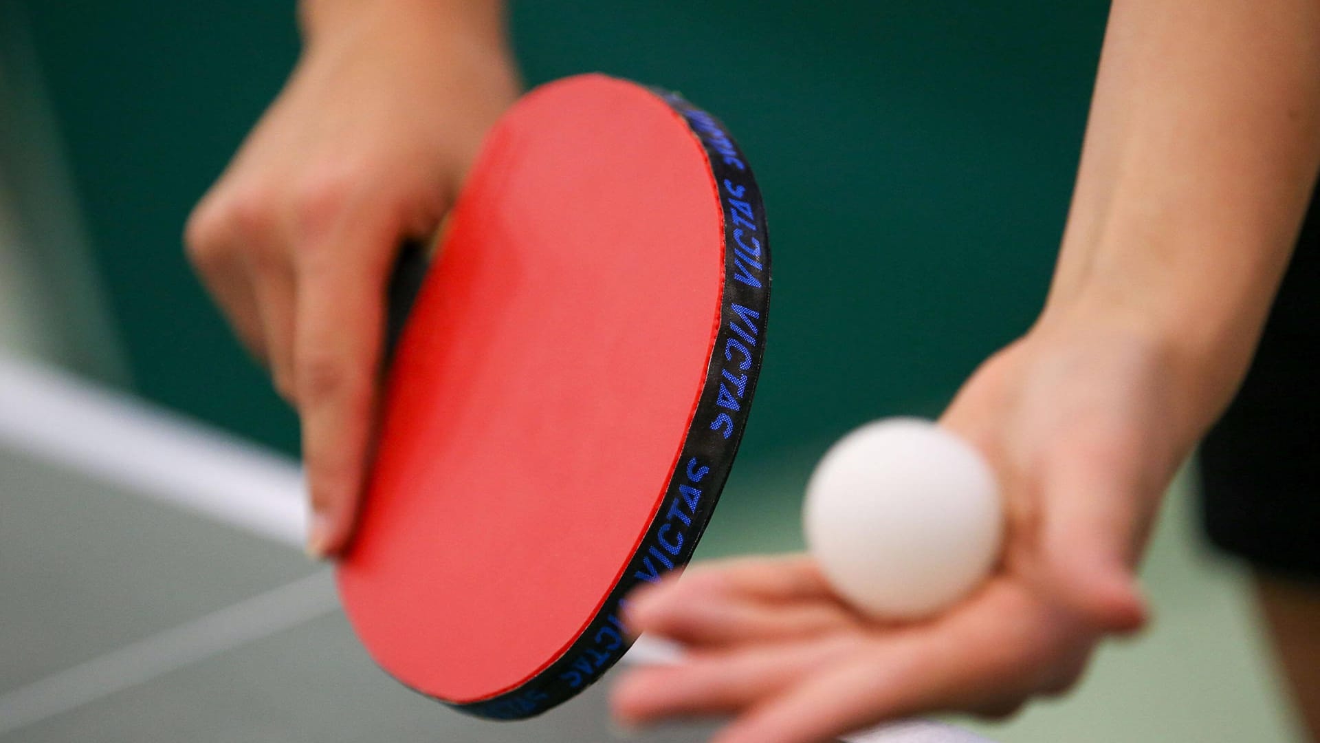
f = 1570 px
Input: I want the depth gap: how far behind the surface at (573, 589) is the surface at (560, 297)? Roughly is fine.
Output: 60 mm.
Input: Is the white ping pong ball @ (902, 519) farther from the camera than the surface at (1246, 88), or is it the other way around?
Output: The surface at (1246, 88).
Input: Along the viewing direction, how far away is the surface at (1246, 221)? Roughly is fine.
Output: 363 mm.
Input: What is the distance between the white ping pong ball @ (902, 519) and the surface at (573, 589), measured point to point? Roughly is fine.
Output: 77 mm.
